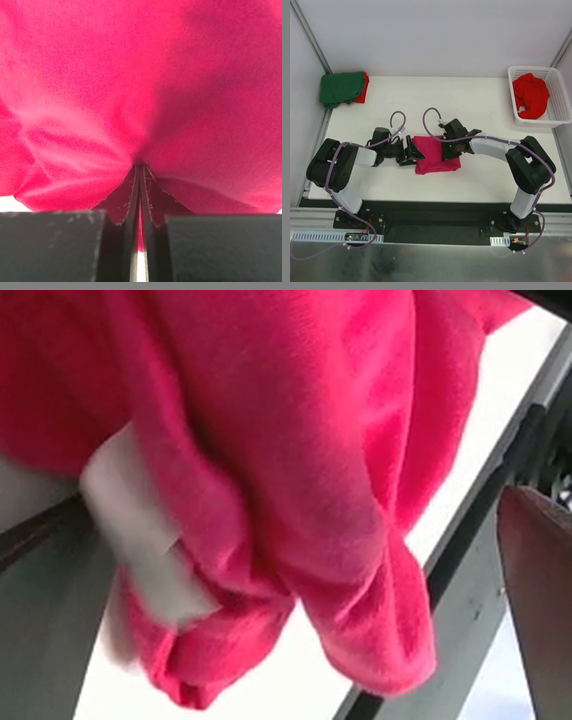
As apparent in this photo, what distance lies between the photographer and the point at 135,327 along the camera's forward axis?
10.5 centimetres

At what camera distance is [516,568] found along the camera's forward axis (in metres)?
0.140

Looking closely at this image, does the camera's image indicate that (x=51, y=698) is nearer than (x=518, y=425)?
Yes

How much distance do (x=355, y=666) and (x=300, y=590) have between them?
0.031 m

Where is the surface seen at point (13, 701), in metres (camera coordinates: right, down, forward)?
(-0.036, 0.026, 0.111)

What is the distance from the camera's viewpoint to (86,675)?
14.3 centimetres

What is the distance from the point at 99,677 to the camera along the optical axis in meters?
0.152

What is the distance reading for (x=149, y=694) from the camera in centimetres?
17.1

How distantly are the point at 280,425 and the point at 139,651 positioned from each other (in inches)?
2.37

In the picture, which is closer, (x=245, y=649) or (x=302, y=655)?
(x=245, y=649)

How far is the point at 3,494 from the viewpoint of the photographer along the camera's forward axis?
0.393 feet

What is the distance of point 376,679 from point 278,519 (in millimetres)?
59

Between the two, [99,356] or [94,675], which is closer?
[99,356]

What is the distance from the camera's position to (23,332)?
11.1 centimetres

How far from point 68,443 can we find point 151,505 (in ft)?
0.059

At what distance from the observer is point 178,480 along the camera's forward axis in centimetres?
11.7

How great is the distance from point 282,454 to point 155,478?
1.9 centimetres

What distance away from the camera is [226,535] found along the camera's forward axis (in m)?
0.121

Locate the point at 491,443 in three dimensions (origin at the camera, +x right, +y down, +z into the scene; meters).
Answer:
(0.107, -0.032, 0.414)

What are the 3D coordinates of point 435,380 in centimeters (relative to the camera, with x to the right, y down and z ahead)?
(4.0, -3.4, 21.4)

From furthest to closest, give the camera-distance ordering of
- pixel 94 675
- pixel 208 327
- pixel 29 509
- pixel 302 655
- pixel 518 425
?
pixel 518 425 > pixel 302 655 > pixel 94 675 > pixel 29 509 > pixel 208 327

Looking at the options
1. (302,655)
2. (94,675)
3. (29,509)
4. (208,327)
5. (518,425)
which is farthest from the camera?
(518,425)

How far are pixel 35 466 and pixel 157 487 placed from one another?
20 mm
